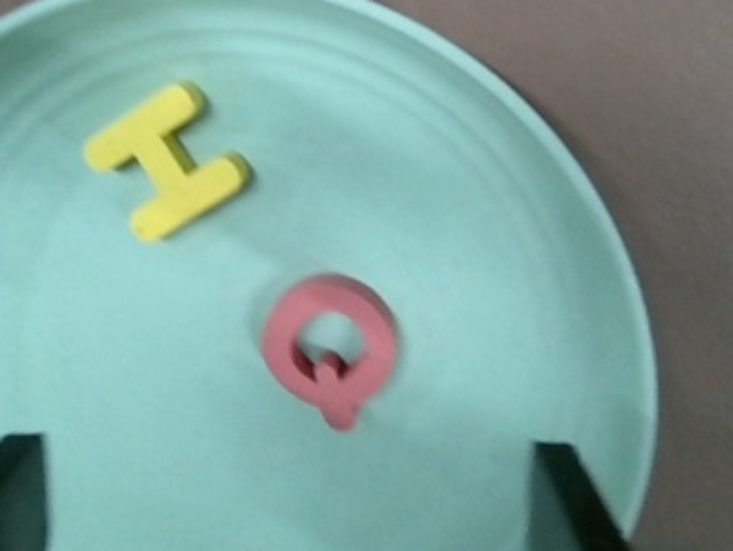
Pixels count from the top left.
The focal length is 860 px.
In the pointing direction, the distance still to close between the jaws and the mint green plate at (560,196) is 1.2 inches.
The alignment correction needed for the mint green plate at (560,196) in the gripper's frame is 2.3 inches right and 2.1 inches up.
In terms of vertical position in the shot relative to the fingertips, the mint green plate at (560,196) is further up.
